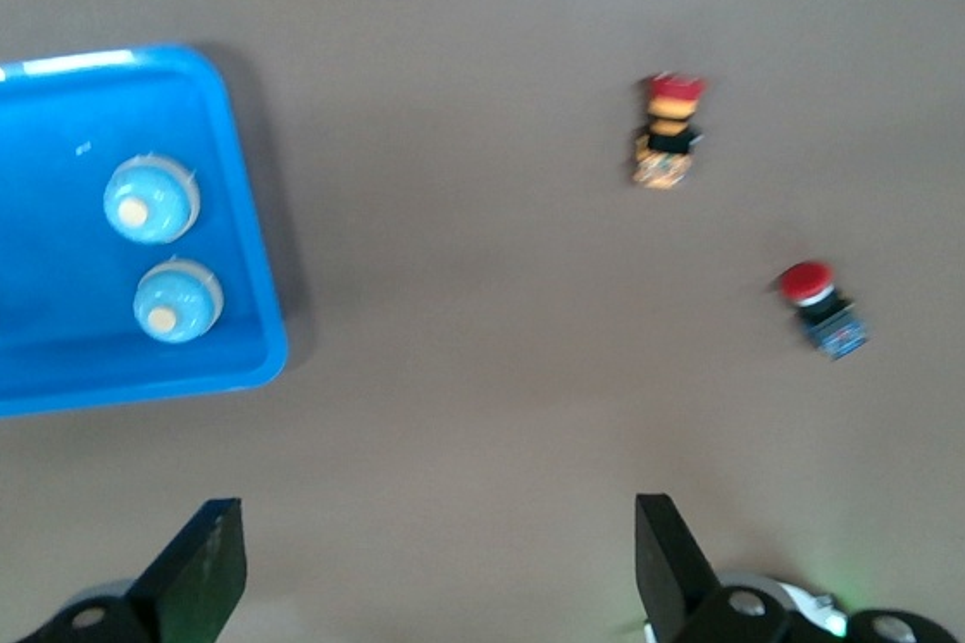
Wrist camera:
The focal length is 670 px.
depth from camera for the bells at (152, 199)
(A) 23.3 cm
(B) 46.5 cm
B
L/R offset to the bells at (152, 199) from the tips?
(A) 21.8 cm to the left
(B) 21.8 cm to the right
A
